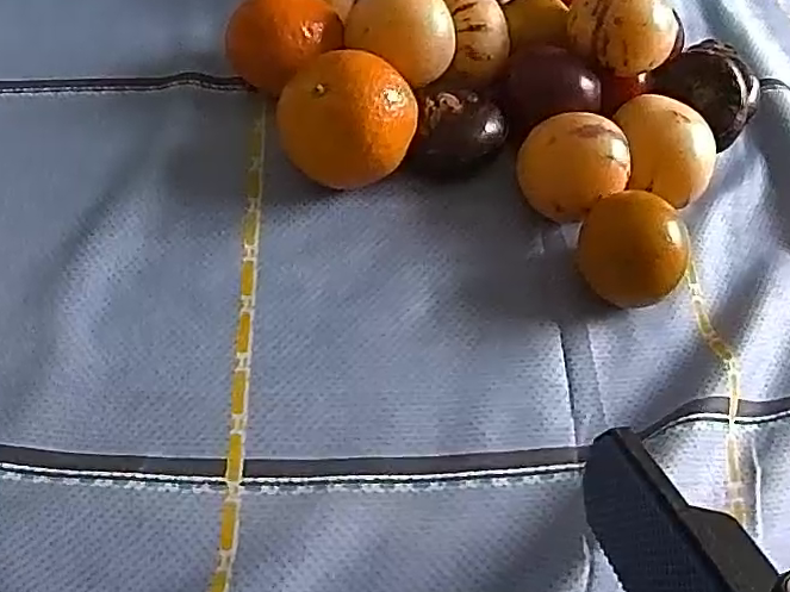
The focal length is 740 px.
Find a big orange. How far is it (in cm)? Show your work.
Position in the image: (344, 120)
Edges: (306, 174), (389, 64)
Apparent size = √((389 - 306)² + (174 - 64)²) = 138 px
Physical size ≈ 4.7 cm
Distance from the camera = focal length · physical size / apparent size = 740 · 4.7 / 138 = 25.2 cm
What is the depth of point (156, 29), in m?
0.32
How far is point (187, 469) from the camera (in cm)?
19.6
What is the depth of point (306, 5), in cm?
27.1
